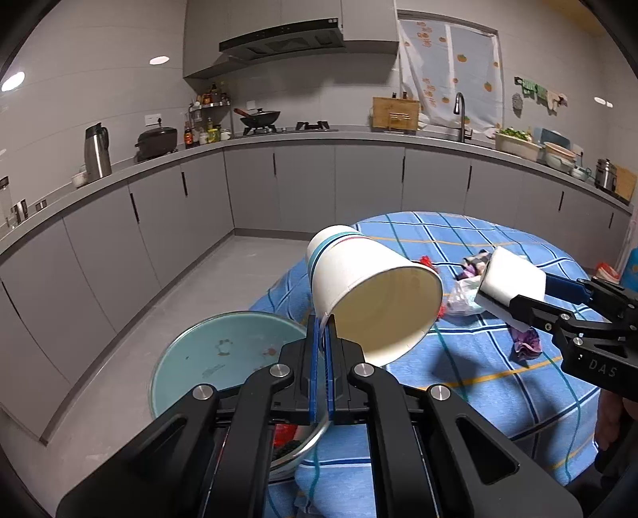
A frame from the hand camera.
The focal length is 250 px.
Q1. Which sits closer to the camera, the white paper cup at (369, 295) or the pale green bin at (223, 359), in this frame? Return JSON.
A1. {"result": "white paper cup"}

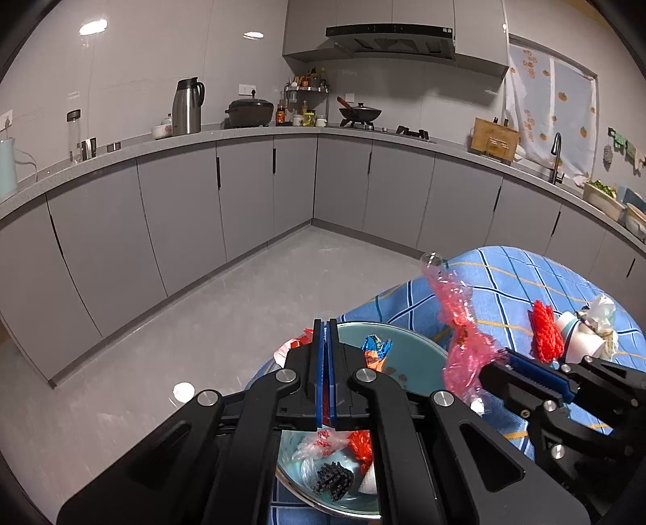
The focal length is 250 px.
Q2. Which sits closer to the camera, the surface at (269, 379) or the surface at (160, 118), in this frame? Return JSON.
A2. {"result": "surface at (269, 379)"}

